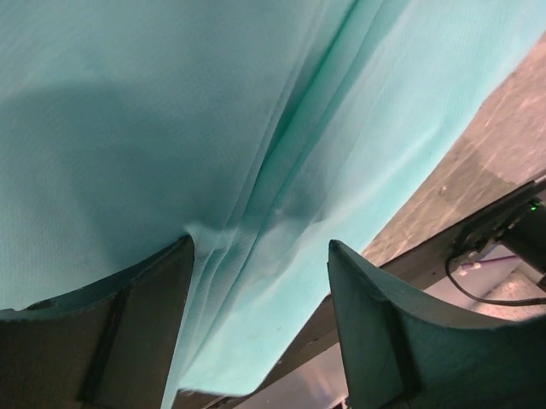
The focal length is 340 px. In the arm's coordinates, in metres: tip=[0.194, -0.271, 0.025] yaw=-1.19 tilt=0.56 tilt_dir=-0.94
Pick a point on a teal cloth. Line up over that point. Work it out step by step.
Teal cloth: at (266, 129)
Where the gripper would land: (246, 230)
Gap right in the image ≈ 0.014 m
Gap up in the image ≈ 0.046 m
Image right, in the arm's axes = (cos(yaw), sin(yaw)) = (cos(-1.19), sin(-1.19)) = (0.372, -0.928)
Image up, in the arm's axes = (-sin(yaw), cos(yaw)) = (0.928, 0.372)
Move = gap right × image right + gap up × image up = 0.014 × (0.372, -0.928) + 0.046 × (0.928, 0.372) = (0.048, 0.004) m
Goal = tip + move = (0.194, -0.271) + (0.048, 0.004) = (0.242, -0.267) m
Length of the move = √(0.048² + 0.004²) = 0.048 m
Lined up to begin with (within 0.02 m)? 0.048 ≥ 0.02, so no
